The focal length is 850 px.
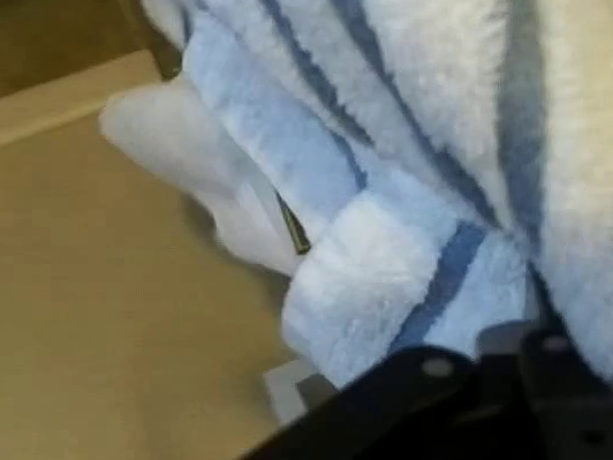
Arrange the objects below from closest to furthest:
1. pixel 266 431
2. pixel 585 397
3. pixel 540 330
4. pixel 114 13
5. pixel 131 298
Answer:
pixel 585 397 < pixel 540 330 < pixel 266 431 < pixel 131 298 < pixel 114 13

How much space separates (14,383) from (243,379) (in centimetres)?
23.7

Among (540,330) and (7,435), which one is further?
(7,435)

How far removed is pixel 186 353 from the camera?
0.904 m

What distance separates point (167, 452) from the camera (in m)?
0.846

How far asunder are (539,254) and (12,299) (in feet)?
3.058

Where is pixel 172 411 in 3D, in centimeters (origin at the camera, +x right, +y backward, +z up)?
(-12.8, -87.0, -17.8)

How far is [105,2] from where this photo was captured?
3.618 feet

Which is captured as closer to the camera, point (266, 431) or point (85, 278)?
point (266, 431)

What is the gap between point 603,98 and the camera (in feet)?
0.366

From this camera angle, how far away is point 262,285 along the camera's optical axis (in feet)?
3.060

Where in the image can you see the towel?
[438, 14]

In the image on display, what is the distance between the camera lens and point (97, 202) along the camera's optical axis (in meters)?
1.039

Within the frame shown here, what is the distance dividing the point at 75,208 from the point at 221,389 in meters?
0.310

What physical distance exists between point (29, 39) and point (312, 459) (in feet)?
3.566

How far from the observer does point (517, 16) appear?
0.113 meters

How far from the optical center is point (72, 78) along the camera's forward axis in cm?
116.1

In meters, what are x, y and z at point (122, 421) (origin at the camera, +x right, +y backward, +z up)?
(-0.176, -0.875, -0.187)
